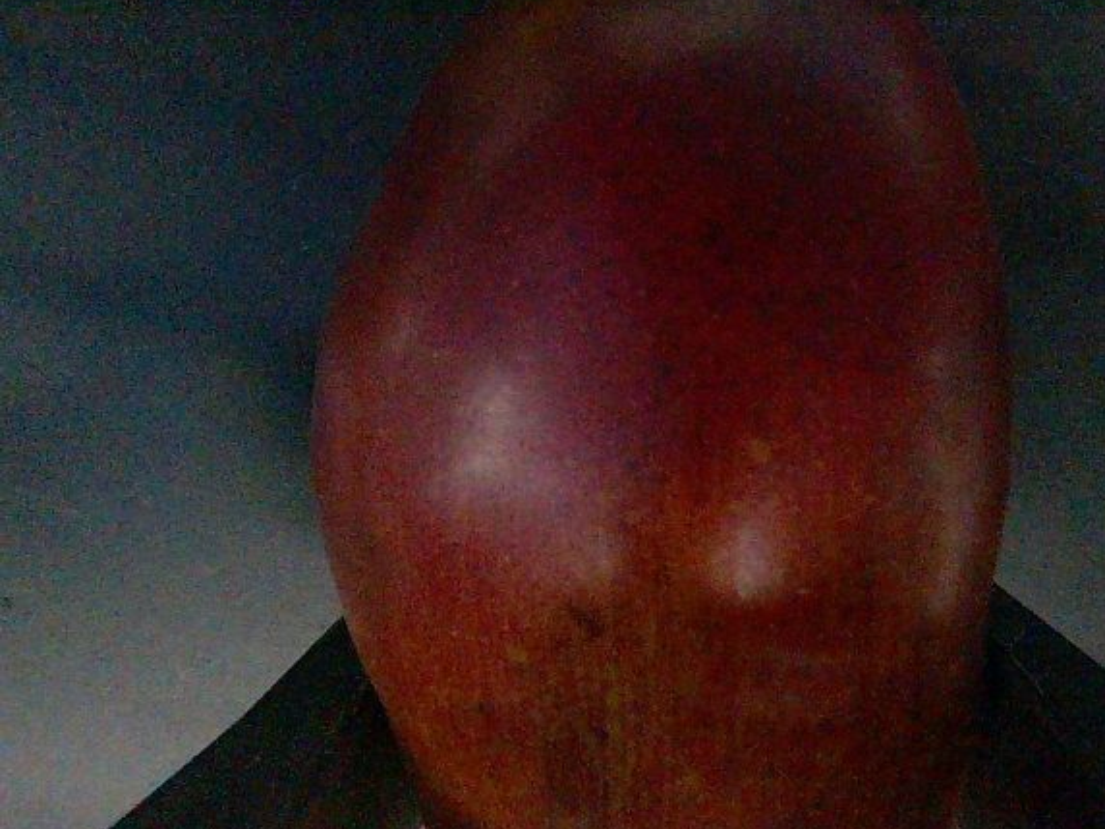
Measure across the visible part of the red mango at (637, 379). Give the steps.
Physical span ≈ 6.4 cm
Endpoints: (317, 379), (1007, 379)
Span in the image = 1007 − 317 = 690 px
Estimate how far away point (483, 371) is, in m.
0.06
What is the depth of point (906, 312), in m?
0.06
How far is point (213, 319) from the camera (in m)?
0.11
